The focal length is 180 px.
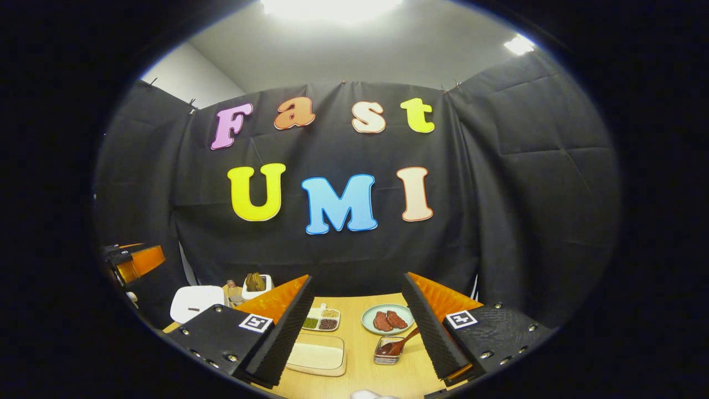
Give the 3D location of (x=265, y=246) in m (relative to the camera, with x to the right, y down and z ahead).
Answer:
(-0.467, 0.255, 0.820)

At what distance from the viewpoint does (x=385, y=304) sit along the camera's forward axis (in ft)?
2.056

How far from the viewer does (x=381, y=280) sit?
34.28 inches

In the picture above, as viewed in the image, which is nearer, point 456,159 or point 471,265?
point 471,265

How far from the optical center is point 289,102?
33.17 inches

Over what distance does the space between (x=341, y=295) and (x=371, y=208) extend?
0.564 meters

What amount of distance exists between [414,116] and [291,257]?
1.141 meters

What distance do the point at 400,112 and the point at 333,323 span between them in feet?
4.070

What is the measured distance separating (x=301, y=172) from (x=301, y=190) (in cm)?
10.6

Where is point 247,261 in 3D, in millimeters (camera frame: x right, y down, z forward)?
(-591, 363, 804)

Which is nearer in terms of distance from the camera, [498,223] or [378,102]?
[498,223]

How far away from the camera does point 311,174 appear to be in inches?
33.38

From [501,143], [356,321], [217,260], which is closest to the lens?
[356,321]

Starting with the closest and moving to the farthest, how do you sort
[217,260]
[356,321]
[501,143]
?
[356,321]
[501,143]
[217,260]

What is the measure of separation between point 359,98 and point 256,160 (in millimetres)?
713

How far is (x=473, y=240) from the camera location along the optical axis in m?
0.809

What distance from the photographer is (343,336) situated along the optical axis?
464 millimetres

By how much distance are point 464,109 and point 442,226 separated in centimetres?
87.3

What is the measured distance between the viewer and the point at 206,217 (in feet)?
2.510

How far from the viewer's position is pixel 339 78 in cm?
136.3

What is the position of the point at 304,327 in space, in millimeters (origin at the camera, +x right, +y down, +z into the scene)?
(-188, 522, 490)

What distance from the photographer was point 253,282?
548 mm
